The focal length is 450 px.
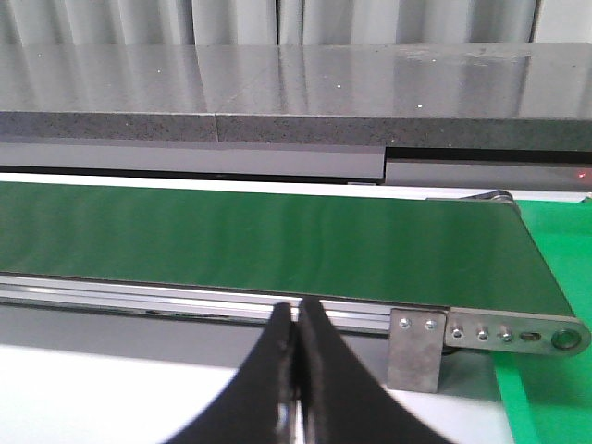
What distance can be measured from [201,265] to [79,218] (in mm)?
144

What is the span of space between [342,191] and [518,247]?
284mm

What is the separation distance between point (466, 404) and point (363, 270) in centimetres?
11.1

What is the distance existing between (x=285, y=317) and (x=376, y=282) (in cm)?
22.0

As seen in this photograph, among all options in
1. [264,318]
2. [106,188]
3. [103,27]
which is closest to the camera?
[264,318]

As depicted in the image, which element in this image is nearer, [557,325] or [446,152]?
[557,325]

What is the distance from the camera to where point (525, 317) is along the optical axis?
27.5 cm

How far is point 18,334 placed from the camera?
38.1 centimetres

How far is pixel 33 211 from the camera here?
0.418 metres

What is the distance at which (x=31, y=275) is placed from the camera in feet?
1.094

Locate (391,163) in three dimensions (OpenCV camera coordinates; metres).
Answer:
(0.132, -0.064, 0.609)

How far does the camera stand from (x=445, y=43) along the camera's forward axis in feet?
3.728

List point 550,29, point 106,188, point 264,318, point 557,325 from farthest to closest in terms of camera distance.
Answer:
point 550,29, point 106,188, point 264,318, point 557,325

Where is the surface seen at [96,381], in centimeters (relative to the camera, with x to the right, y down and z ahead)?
(-14.4, 12.4, 33.6)

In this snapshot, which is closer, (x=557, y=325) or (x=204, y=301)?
(x=557, y=325)

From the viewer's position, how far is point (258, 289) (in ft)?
1.016

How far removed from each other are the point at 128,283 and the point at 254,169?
33.8cm

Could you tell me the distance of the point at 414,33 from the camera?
3.726 feet

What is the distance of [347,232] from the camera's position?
14.63 inches

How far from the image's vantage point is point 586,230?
481 millimetres

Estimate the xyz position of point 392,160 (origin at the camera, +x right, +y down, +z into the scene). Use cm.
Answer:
(13.4, -6.9, 61.4)

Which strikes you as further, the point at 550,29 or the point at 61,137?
the point at 550,29

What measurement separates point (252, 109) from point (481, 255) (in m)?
0.377
